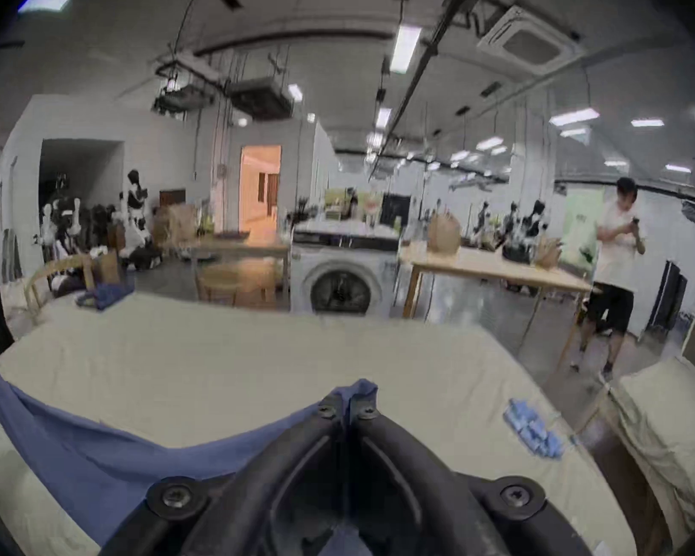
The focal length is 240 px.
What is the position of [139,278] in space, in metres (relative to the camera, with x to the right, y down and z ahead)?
(-2.898, -0.045, 2.565)

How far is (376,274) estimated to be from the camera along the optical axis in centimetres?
130.9

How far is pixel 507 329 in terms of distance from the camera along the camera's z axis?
2.185m

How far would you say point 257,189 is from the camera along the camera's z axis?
5.941 meters

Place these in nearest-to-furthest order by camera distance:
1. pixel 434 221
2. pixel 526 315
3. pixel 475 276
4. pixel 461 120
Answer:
1. pixel 475 276
2. pixel 434 221
3. pixel 526 315
4. pixel 461 120

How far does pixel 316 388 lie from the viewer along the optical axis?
0.550 metres

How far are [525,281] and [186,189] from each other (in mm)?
6565

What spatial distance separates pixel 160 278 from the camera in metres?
2.643

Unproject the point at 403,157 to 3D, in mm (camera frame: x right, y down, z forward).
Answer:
(1834, -3984, 7246)

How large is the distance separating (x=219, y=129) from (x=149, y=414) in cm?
658.9

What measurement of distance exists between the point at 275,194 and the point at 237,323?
589.8cm

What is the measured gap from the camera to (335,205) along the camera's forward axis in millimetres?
6643

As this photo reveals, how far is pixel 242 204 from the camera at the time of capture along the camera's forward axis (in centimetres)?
601.2

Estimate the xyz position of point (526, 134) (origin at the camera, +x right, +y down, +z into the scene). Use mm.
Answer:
(4430, -3639, 4267)

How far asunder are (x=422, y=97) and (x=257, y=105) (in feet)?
17.957

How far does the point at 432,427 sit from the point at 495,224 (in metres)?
6.743

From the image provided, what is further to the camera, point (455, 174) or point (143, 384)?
point (455, 174)

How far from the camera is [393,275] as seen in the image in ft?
4.298

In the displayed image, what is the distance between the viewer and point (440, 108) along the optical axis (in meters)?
6.601

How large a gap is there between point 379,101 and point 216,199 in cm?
578.3

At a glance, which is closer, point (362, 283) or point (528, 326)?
point (362, 283)

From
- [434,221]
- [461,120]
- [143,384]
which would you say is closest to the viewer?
[143,384]

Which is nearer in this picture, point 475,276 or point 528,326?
point 475,276
